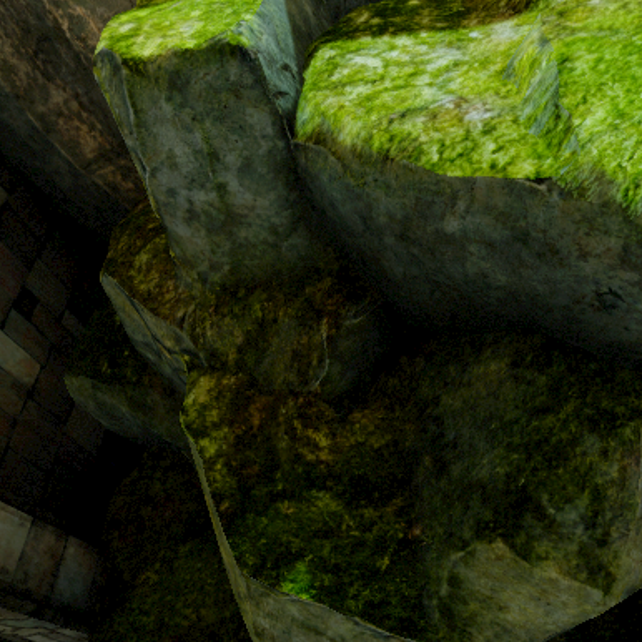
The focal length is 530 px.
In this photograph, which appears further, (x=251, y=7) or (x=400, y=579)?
(x=251, y=7)

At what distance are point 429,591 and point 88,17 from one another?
412 cm

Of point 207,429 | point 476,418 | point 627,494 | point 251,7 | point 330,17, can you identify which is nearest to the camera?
point 627,494

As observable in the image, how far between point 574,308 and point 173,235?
6.88 feet

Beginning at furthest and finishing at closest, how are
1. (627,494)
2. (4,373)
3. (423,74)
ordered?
(4,373)
(423,74)
(627,494)

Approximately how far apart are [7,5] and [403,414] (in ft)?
12.2

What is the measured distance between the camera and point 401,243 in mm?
2238

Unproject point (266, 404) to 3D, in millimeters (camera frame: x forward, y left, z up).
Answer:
(2826, 295, -463)

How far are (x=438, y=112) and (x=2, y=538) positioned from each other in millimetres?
3830

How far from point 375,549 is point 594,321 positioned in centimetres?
137

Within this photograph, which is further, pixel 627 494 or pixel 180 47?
pixel 180 47

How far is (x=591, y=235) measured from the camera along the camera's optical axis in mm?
1610

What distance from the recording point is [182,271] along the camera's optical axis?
312 centimetres

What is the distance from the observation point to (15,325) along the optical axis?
5.74m

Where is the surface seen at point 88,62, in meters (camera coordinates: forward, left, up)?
(3.89, 1.63, 1.78)

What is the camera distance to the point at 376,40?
103 inches

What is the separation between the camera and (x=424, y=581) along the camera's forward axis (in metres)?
2.24

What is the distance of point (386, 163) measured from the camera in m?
2.07

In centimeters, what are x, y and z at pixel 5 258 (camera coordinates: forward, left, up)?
(586, 348, 66)

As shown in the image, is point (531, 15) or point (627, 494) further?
point (531, 15)

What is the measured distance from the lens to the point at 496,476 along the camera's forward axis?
1987mm

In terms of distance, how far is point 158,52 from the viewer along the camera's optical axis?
8.11 feet

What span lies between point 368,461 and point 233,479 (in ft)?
2.29
